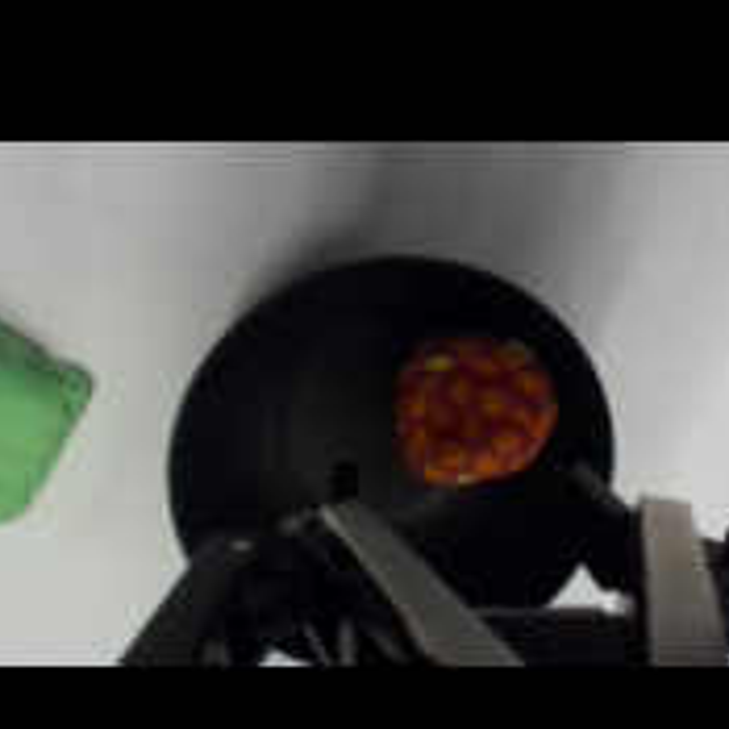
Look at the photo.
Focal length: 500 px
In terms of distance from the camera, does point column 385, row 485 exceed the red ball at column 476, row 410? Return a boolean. True
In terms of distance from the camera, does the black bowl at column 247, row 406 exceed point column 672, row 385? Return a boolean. False
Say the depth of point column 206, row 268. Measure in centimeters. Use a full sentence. Along the camera's viewing axis, point column 206, row 268 is 22.7 cm out.
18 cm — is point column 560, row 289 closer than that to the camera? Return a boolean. False
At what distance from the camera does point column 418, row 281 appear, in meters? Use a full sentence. From the viewpoint of this photo, point column 418, row 281 is 0.195 m away.
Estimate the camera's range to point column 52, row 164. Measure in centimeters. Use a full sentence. Point column 52, row 164 appears at a camera distance of 21.3 cm.
